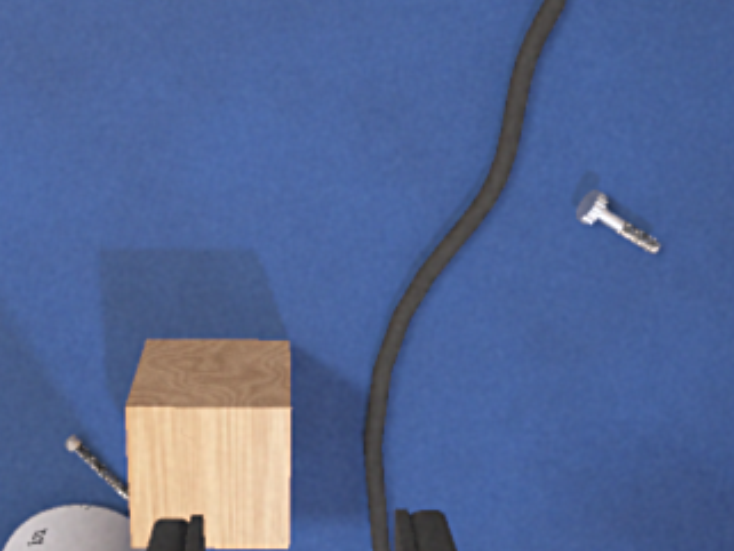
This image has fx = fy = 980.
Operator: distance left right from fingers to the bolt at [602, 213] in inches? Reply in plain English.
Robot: 3.4 in right, more or less.
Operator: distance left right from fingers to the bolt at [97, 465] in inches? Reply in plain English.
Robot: 2.3 in left, more or less.
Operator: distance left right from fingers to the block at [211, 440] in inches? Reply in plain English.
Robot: 0.8 in left, more or less.
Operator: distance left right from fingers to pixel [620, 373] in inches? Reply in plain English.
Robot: 3.9 in right, more or less.
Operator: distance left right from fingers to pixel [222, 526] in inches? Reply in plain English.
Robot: 0.7 in left, more or less.
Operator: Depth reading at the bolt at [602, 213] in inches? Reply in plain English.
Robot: It's 10.7 in away.
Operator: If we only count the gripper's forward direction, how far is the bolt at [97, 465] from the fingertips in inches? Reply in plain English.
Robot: The bolt at [97, 465] is 5.7 in ahead.
